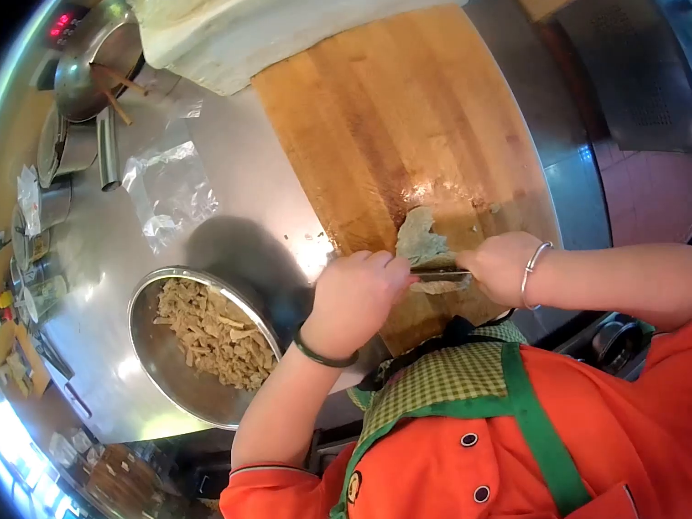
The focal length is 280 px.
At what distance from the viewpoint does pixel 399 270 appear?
0.260 metres

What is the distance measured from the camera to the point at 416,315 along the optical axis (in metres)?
0.398

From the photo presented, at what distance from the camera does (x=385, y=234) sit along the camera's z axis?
36.4 cm

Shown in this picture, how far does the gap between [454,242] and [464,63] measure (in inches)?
10.29

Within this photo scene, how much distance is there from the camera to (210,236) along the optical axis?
45.5cm

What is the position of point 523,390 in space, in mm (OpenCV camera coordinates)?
(130, 97, 160)

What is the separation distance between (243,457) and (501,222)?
44.3 cm

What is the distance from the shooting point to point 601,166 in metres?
0.966

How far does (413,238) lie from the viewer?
1.158 ft

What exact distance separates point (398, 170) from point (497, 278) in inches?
7.34

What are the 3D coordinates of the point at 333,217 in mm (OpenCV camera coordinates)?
(-17, -54, 359)

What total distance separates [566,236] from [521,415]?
4.552 ft

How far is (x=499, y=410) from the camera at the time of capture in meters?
0.157

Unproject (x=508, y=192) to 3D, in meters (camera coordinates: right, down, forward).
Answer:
(0.224, -0.098, 0.334)

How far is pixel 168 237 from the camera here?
40.0 centimetres

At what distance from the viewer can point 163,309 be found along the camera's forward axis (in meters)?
0.376

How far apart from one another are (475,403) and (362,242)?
24.5cm
